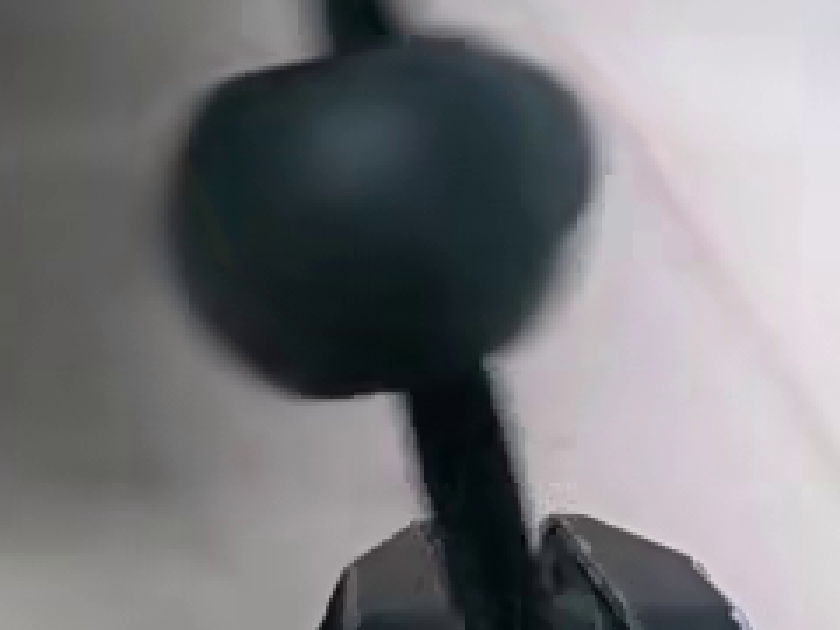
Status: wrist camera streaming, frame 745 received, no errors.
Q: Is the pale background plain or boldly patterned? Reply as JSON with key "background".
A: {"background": "plain"}
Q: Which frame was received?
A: Frame 745 was received.
Q: Let me know the depth of the round black bead at (379, 208).
A: Roughly 75 mm.
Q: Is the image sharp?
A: No, it is quite blurry and lacks fine detail.
Q: Ignore everything else; how wide is the round black bead at (379, 208)?
A: Roughly 25 mm.
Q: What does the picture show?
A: A blurry, dark rounded object on a dark rod or cord is seen close up against a pale background, with dark gripper fingers at the bottom edge.
